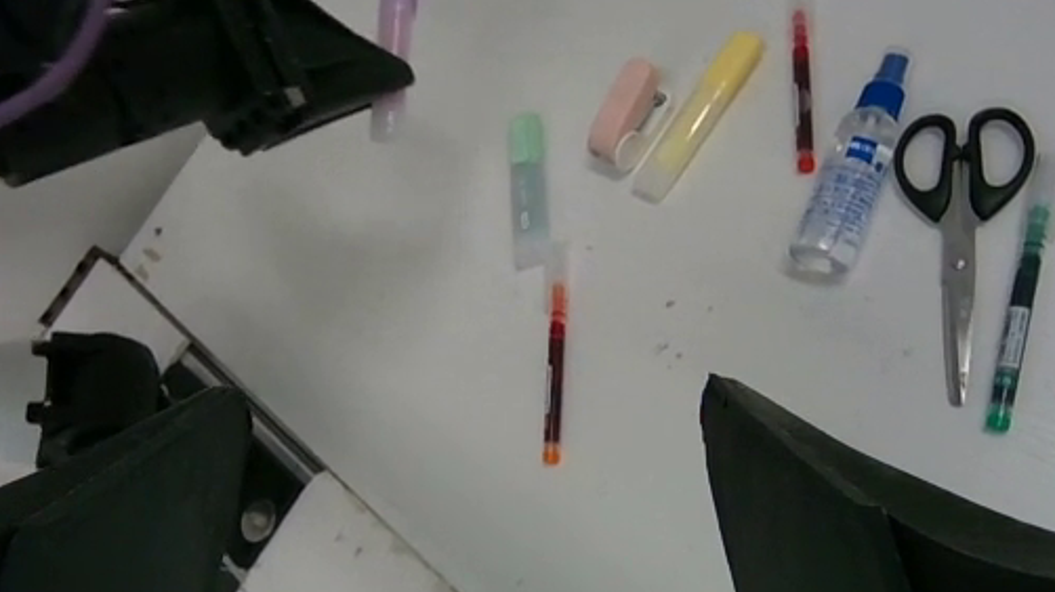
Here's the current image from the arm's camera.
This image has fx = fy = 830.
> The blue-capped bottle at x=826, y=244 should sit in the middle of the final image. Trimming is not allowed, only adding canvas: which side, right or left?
Right.
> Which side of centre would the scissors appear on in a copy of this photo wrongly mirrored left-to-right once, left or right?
Left.
